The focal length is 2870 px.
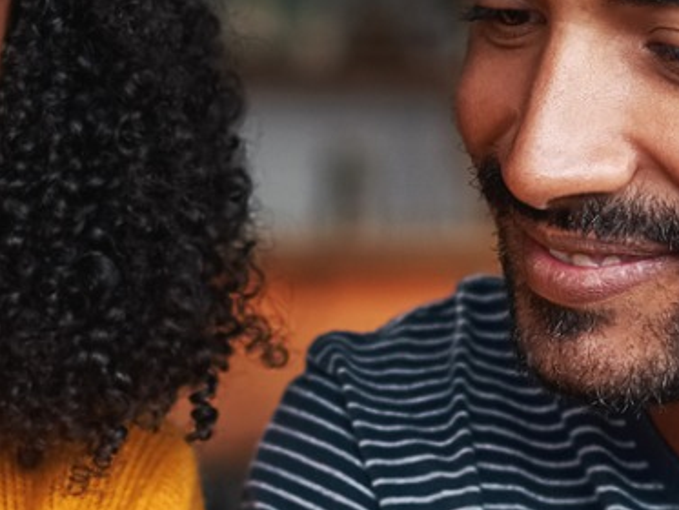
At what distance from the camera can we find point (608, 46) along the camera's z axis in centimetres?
120

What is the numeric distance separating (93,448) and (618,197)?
31 cm

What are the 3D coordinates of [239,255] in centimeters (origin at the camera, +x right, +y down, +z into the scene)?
(-5, 0, 148)

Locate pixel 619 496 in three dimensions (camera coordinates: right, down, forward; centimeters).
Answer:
(13, 11, 132)

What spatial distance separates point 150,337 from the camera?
142 centimetres

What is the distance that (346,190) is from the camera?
4.59 metres

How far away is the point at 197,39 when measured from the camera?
4.81 feet

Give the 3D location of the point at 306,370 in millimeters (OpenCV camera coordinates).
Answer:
(-17, 59, 1460)

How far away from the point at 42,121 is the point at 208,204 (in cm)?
10

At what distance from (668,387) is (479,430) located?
6.2 inches

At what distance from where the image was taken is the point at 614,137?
1.19 meters

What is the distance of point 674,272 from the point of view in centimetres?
122

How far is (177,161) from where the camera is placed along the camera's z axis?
1.45 metres

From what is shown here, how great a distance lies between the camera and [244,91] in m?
1.53

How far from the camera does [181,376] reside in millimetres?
1425

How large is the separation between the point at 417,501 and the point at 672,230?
0.21 meters
